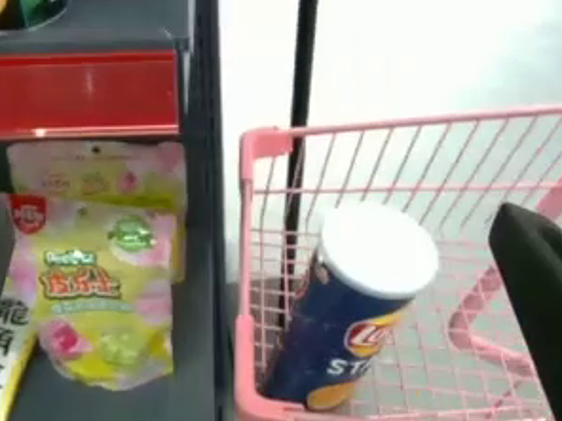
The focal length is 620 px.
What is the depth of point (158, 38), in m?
0.301
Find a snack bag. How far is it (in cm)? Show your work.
Location: (92, 264)
Opposite edges: (17, 291), (169, 295)
Apparent size = sqrt((169 - 17)^2 + (295 - 291)^2) = 152 px
True size ≈ 14.9 cm
Depth = focal length * true size / apparent size = 620 * 14.9 / 152 = 60.8 cm
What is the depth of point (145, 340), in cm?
60.1
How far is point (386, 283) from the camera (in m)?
0.338
